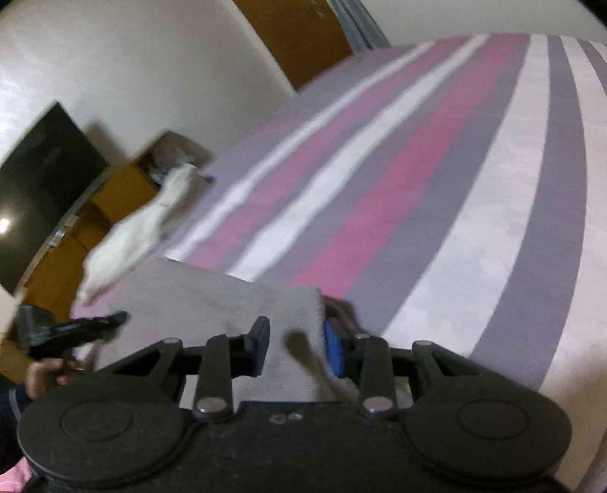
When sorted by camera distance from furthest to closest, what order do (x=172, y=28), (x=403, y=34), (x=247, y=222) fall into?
1. (x=172, y=28)
2. (x=403, y=34)
3. (x=247, y=222)

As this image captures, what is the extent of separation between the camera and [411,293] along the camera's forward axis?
16.1 cm

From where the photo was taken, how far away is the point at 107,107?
5.029ft

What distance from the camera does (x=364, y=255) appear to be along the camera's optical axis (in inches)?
8.01

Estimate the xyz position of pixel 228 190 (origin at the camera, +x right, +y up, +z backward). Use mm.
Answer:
(-115, 116, -474)

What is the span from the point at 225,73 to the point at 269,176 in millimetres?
2131

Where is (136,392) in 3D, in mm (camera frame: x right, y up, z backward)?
(-38, -32, -55)

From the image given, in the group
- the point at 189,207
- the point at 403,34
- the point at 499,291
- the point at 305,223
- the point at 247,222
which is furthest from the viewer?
the point at 403,34

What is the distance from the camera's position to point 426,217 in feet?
0.64

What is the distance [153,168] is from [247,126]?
0.90 metres

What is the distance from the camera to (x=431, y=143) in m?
0.26

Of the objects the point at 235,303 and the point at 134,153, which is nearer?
the point at 235,303

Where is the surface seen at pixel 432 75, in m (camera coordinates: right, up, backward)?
(0.256, 0.344, -0.409)

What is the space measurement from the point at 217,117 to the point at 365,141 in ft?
6.77

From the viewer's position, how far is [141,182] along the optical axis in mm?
1473

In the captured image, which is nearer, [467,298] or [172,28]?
[467,298]

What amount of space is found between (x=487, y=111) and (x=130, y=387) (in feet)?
1.26

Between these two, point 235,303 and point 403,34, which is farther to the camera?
point 403,34

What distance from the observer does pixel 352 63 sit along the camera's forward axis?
80.4 cm

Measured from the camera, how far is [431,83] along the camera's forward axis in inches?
14.94

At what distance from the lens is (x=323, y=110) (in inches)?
21.30

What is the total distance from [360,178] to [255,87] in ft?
7.68

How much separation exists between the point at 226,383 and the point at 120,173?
174.3 cm
